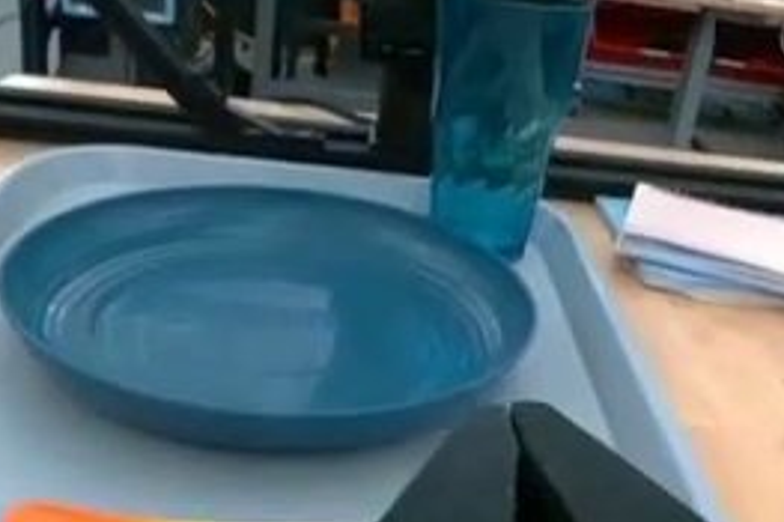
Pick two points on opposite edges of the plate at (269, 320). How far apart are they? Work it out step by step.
True size ~ 23.0 cm
Edges: (10, 320), (535, 320)
Size in pixels = 535 - 10 = 525 px
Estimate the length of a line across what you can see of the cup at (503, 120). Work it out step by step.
True size ~ 7.3 cm
Edges: (432, 109), (559, 130)
Size in pixels = sqrt((559 - 432)**2 + (130 - 109)**2) = 129 px
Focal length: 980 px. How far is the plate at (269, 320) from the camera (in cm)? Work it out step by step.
Distance = focal length * true size / size in pixels = 980 * 23.0 / 525 = 42.9 cm
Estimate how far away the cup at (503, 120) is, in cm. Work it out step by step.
Distance = focal length * true size / size in pixels = 980 * 7.3 / 129 = 55.5 cm
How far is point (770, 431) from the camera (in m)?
0.45
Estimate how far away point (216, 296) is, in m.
0.48
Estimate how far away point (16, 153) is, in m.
0.67
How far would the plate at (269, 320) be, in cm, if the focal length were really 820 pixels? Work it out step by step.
Distance = focal length * true size / size in pixels = 820 * 23.0 / 525 = 35.9 cm
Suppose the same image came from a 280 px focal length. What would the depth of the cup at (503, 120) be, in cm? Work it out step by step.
Distance = focal length * true size / size in pixels = 280 * 7.3 / 129 = 15.8 cm
